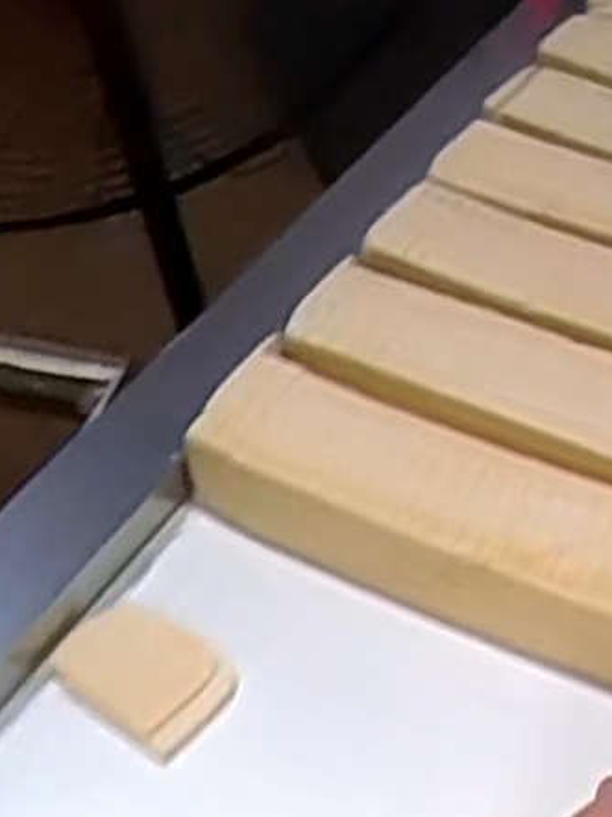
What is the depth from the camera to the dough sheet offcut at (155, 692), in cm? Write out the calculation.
Edge pixels: (78, 623), (210, 723)
True size across the line of sight ≈ 8.0 cm
Apparent size = √((210 − 78)² + (723 − 623)²) = 166 px
Focal length ≈ 1320 px
Distance from the camera = focal length × true size ÷ apparent size = 1320 × 8.0 ÷ 166 = 63.6 cm
